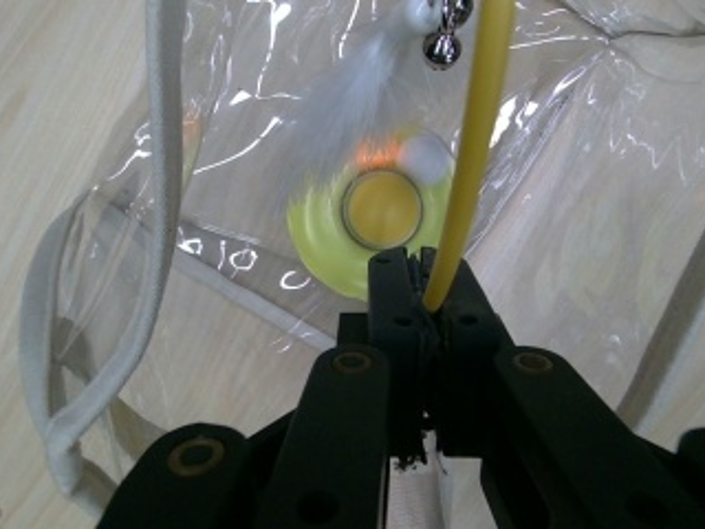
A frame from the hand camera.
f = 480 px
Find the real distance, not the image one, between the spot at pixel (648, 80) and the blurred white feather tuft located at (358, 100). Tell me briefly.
Approximately 16.9 cm.
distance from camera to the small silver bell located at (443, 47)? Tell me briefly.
26.5 cm, roughly.
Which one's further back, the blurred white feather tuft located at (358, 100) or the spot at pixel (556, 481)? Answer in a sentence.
That would be the blurred white feather tuft located at (358, 100).
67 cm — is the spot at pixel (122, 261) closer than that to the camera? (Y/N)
Y.
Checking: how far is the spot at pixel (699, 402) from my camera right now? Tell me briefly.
Somewhere near 29.3 cm.
